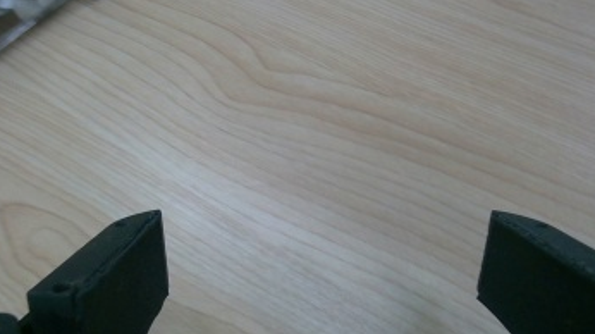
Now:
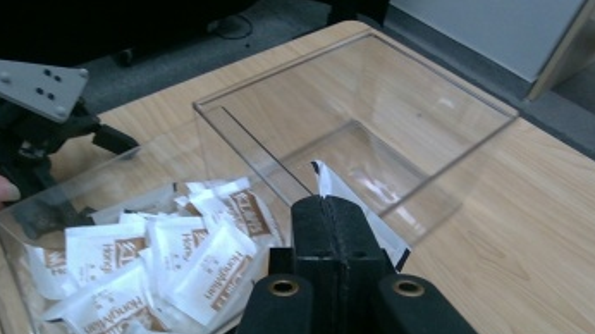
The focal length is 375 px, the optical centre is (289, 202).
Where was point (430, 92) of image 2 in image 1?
out of view
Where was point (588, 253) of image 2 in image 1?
out of view
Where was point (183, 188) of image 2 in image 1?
out of view
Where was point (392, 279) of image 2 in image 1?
on the gripper
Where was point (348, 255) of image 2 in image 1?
on the gripper
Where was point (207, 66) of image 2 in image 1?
out of view
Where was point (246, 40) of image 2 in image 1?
out of view
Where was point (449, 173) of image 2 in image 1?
out of view
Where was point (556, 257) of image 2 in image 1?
out of view
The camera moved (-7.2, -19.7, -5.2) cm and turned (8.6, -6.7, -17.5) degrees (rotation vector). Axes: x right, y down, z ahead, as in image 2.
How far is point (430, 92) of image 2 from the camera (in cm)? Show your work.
In image 1: out of view, so can't triangulate
Depth ~ 32.8 cm
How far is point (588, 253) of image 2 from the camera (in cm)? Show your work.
In image 1: out of view, so can't triangulate
Depth ~ 33.2 cm
